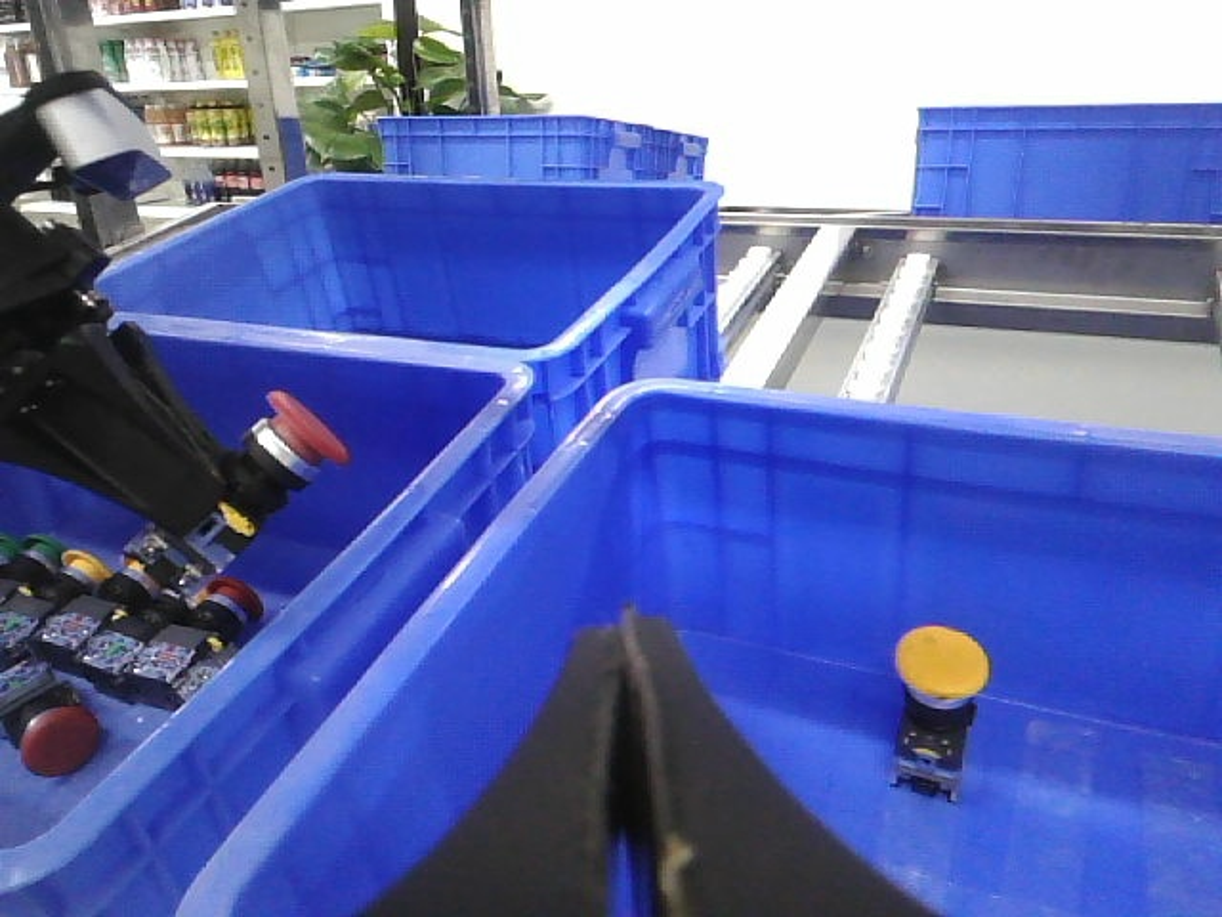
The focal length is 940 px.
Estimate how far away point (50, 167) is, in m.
0.329
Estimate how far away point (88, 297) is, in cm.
33.0
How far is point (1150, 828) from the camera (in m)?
0.413
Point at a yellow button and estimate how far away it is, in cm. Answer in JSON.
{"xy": [940, 660], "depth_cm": 40.4}
